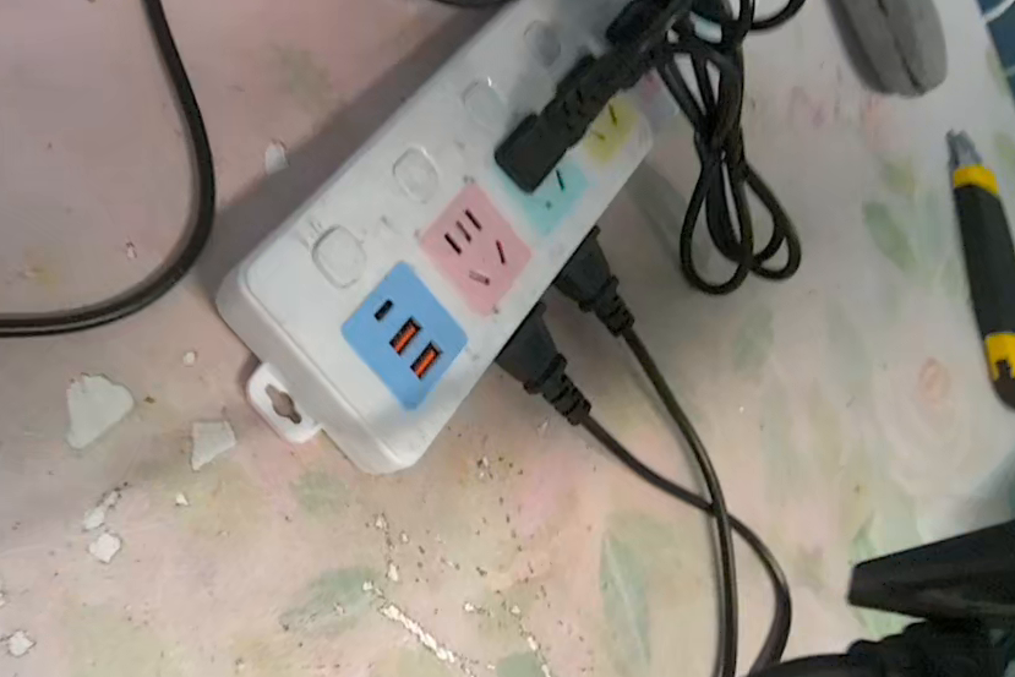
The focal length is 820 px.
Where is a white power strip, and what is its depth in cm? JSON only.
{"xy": [377, 301], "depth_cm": 25.6}
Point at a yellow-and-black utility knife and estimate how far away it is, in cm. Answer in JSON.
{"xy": [998, 287], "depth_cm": 47.8}
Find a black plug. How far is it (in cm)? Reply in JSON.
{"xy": [533, 358], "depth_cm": 29.5}
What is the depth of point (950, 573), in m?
0.164
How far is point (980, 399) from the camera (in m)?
0.472
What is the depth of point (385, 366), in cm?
25.3
